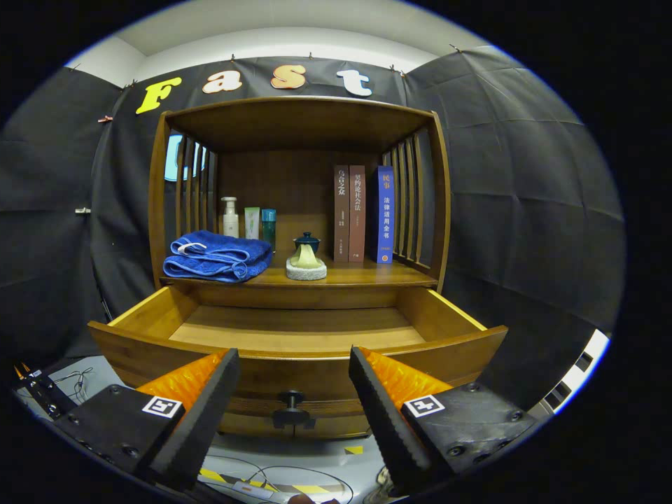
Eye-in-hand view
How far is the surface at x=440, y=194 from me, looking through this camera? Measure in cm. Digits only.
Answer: 39.6
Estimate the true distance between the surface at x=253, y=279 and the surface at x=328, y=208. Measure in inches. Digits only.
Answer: 16.2
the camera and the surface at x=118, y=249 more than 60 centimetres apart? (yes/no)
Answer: Yes
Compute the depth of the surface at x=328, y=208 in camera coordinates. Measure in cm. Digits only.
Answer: 70.7
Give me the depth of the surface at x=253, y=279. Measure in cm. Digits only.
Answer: 37.8
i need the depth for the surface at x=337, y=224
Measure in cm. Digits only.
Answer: 55.6
